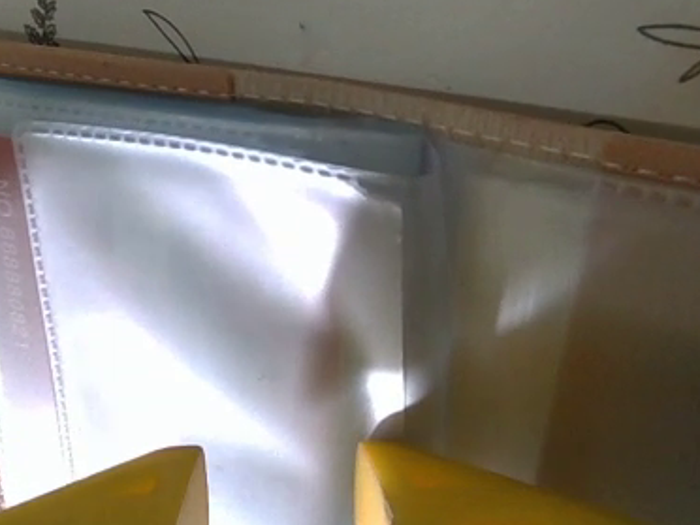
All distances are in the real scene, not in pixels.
est. distance the spot at <283, 221> to the spot at <12, 388>: 7.1 centimetres.
est. distance the spot at <42, 251> to the spot at <4, 119>: 2.1 centimetres.
est. distance the spot at <435, 102> to the spot at <599, 140>: 1.7 centimetres.
farther of the spot at <599, 140> and the spot at <42, 251>: The spot at <42, 251>.
the spot at <311, 379> camera depth: 9.9 centimetres.
the spot at <12, 388> distance from lens: 12.8 centimetres.
the spot at <4, 119> distance to camera: 9.9 centimetres.
the spot at <435, 102> distance from lens: 8.1 centimetres.
